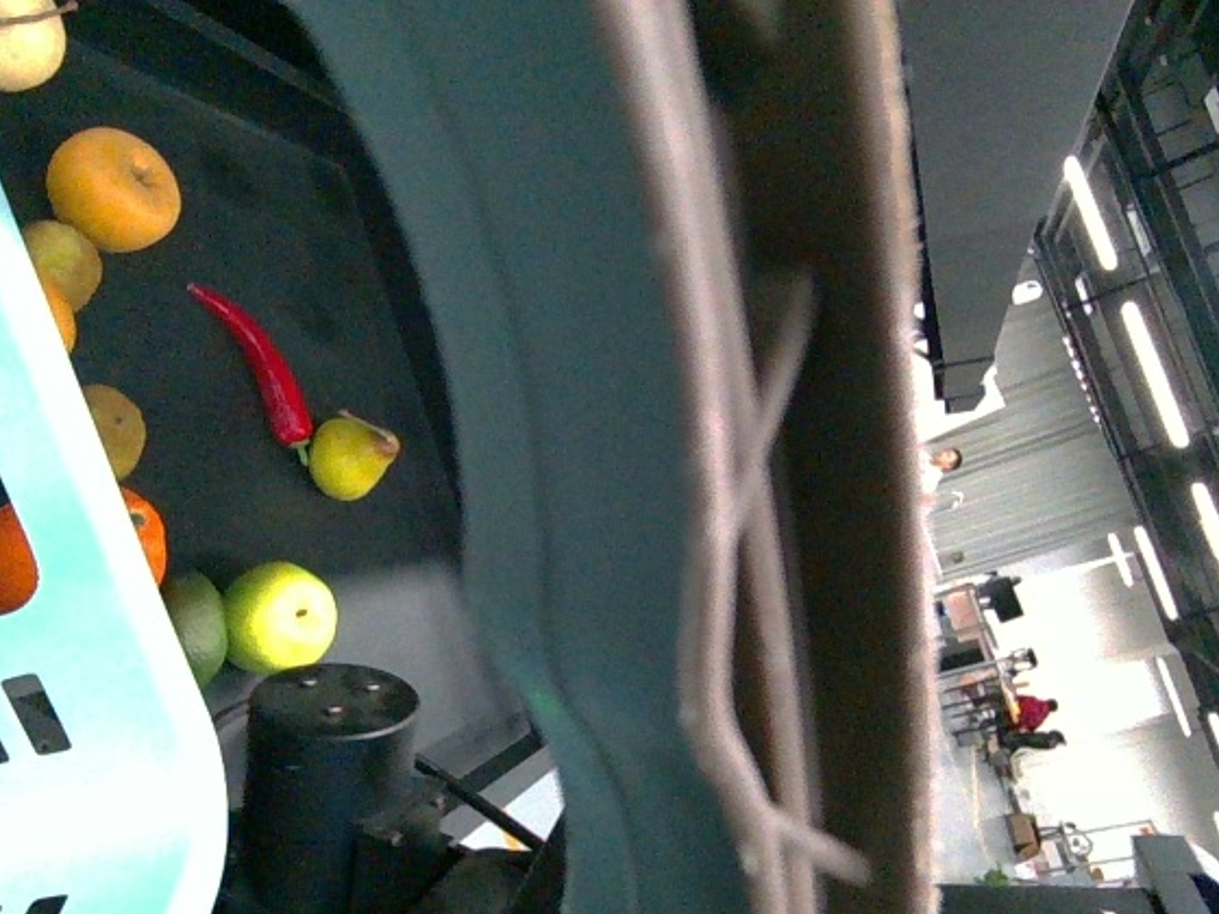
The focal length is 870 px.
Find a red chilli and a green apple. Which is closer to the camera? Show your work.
Red chilli: pixel (290, 423), depth ≈ 71.3 cm
Green apple: pixel (281, 610), depth ≈ 59.1 cm
Compare the depths: 59.1 < 71.3
Closer: green apple
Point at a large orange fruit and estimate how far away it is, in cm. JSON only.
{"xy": [112, 186], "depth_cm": 57.2}
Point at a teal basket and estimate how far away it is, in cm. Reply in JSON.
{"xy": [77, 847], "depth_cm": 22.0}
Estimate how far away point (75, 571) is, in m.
0.20
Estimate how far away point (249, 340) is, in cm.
70.6
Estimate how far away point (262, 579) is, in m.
0.60
